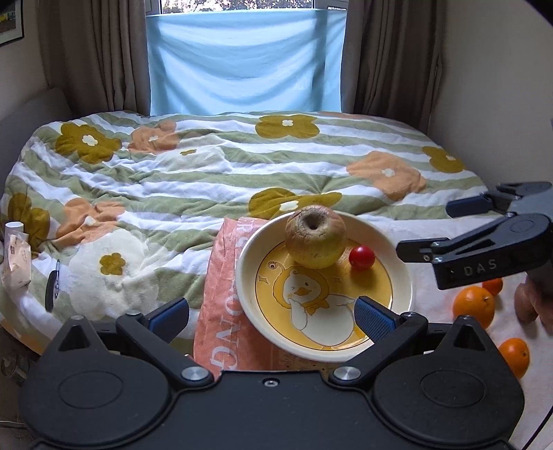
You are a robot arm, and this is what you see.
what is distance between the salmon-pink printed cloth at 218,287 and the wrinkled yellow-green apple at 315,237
Around 0.121 m.
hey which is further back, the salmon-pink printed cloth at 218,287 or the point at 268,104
The point at 268,104.
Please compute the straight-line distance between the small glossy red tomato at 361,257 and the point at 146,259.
Around 0.499 m.
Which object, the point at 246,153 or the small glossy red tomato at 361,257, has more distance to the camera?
The point at 246,153.
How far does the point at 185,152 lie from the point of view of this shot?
Around 0.887 m.
